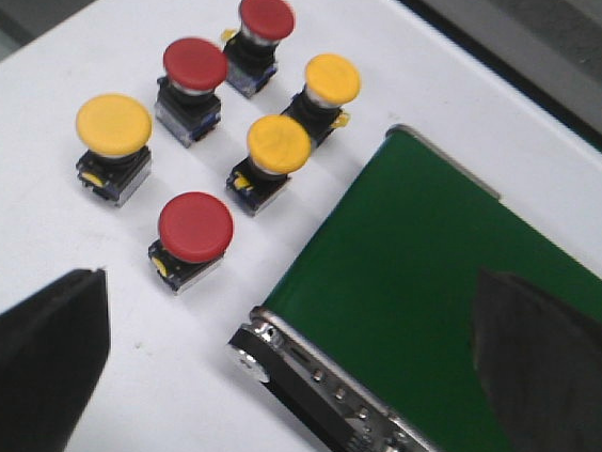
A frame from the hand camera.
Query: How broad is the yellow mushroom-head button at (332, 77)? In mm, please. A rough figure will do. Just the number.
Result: 36
